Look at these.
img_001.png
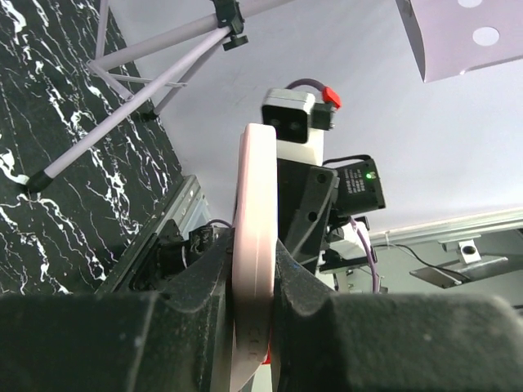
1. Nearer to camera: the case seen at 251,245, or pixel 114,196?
The case seen at 251,245
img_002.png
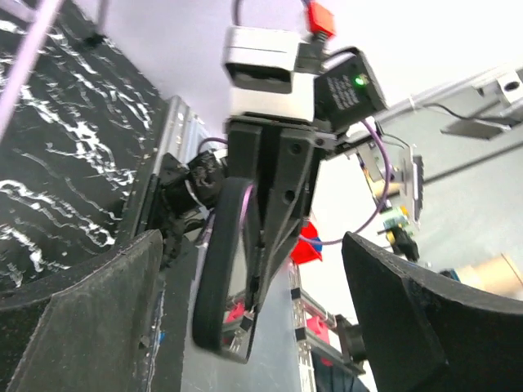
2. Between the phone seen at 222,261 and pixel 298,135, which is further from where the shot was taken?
Pixel 298,135
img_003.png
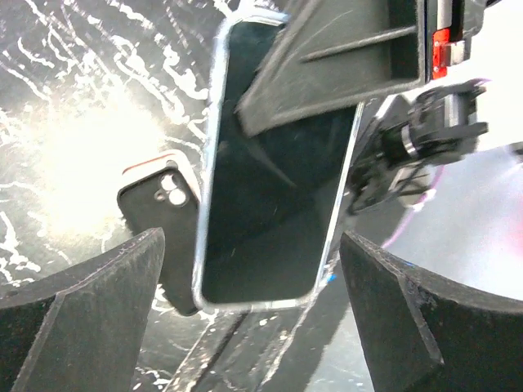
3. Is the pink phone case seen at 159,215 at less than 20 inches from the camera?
Yes
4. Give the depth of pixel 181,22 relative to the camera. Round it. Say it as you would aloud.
Sixteen inches
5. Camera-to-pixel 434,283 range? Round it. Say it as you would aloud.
Three inches
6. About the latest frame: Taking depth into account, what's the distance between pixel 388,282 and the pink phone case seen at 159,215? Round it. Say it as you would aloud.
Eleven inches
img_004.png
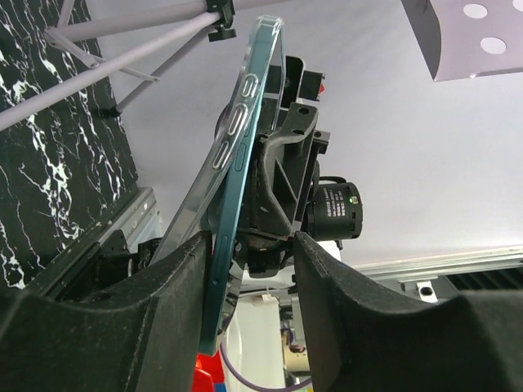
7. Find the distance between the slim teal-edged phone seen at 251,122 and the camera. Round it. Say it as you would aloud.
Five inches
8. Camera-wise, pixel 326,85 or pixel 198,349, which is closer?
Pixel 198,349
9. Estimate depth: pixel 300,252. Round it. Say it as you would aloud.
Five inches
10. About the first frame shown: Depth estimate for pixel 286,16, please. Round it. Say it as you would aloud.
Twenty-four inches
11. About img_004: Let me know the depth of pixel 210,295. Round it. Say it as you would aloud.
Five inches
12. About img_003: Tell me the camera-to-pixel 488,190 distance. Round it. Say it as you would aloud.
Twenty-three inches
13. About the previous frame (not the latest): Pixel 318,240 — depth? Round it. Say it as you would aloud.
Seven inches
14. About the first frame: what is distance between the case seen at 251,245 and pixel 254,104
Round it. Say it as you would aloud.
Twenty-six inches
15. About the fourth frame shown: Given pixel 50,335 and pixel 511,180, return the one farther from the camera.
Pixel 511,180
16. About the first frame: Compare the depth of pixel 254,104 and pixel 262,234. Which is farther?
Pixel 254,104
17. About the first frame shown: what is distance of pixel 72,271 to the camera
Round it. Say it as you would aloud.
Sixteen inches
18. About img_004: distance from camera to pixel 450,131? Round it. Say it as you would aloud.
Twenty-six inches
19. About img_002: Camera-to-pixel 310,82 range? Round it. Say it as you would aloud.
Eight inches
